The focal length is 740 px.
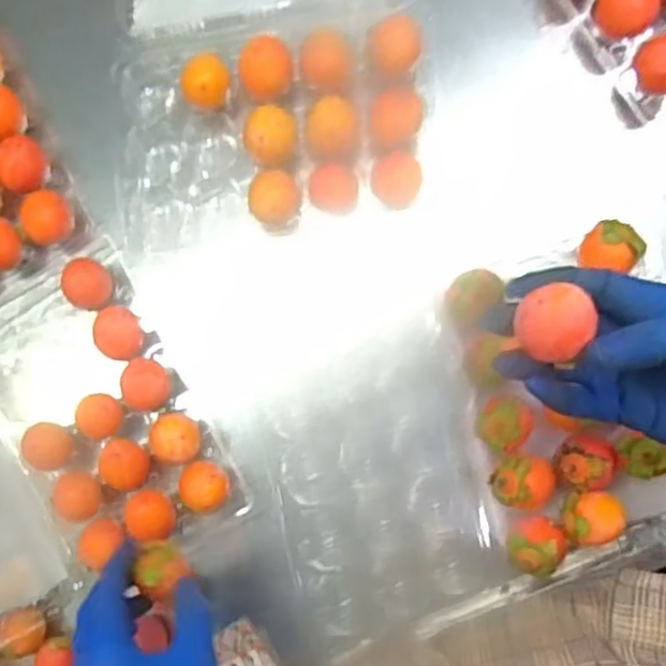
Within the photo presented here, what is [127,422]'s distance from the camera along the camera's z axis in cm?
56.8

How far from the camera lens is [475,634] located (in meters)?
0.448

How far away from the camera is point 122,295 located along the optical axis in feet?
1.831

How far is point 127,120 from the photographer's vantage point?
57.4cm

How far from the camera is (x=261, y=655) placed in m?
0.524

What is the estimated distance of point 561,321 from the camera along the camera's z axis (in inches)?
15.41

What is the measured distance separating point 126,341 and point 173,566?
178mm

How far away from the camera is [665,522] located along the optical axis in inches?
20.08

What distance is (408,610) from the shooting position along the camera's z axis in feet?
1.593

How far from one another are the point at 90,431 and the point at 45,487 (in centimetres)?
5.7

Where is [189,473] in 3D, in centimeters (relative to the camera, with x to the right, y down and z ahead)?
(-10.8, 10.6, 52.2)

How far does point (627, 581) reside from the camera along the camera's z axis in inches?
17.44

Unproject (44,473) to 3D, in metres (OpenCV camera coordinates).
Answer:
(-0.224, 0.110, 0.534)

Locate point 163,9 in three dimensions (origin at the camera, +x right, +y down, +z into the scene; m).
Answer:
(-0.133, -0.235, 0.597)
